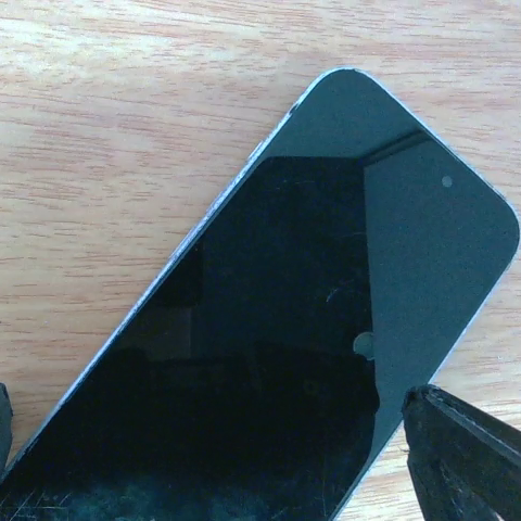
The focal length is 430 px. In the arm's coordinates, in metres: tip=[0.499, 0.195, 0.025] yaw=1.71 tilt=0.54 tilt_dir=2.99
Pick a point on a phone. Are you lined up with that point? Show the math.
Phone: pixel (243, 395)
Going straight down, the gripper lands at: (201, 400)
Error right in the image ≈ 0.010 m
Error up in the image ≈ 0.001 m
Image right, in the arm's axes = (cos(yaw), sin(yaw)) = (cos(1.71), sin(1.71)) = (-0.139, 0.990)
Image up, in the arm's axes = (-sin(yaw), cos(yaw)) = (-0.990, -0.139)
Move = error right · image right + error up · image up = 0.010 · (-0.139, 0.990) + 0.001 · (-0.990, -0.139) = (-0.002, 0.010) m
Goal = tip + move = (0.499, 0.195) + (-0.002, 0.010) = (0.497, 0.205) m
Distance to move = √((-0.002)² + 0.010²) = 0.010 m
Lined up (within 0.02 m)? 0.010 < 0.02, so yes
